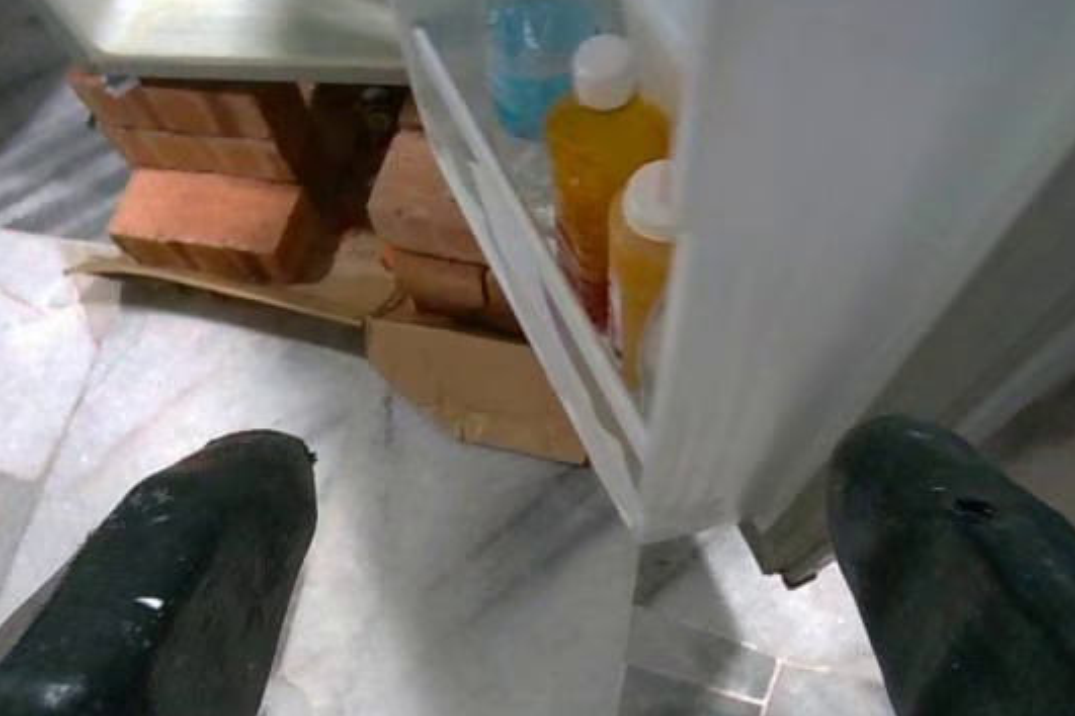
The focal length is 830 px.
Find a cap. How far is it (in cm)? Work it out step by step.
Position in the image: (602, 59)
Edges: (573, 72), (634, 72)
Apparent size = 634 - 573 = 61 px
Actual size ≈ 2.7 cm
Depth = focal length * actual size / apparent size = 830 * 2.7 / 61 = 36.7 cm
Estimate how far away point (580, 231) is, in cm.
40.7
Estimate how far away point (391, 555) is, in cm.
79.5
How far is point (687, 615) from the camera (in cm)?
74.0
